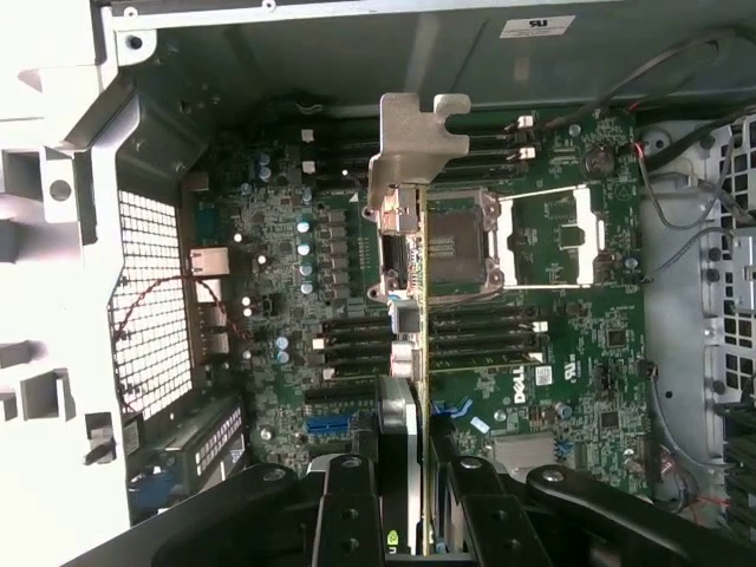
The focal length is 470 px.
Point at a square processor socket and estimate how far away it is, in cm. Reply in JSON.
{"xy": [455, 230], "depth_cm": 31.9}
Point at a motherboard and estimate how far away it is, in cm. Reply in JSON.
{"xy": [534, 274], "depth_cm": 32.4}
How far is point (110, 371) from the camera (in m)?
0.173
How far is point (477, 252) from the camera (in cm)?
32.0
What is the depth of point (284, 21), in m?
0.170
